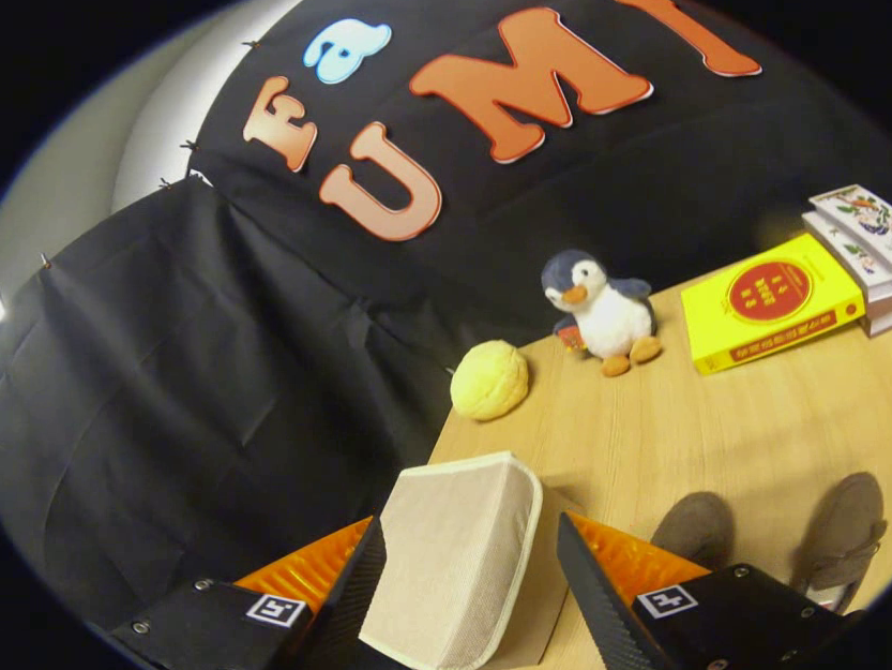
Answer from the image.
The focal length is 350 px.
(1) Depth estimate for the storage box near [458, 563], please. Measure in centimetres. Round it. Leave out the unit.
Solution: 26
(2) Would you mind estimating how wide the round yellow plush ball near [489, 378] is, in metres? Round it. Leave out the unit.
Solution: 0.15
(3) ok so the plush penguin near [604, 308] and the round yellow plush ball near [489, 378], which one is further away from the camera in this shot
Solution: round yellow plush ball
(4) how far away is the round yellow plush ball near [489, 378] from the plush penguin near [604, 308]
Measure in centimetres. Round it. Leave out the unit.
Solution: 25
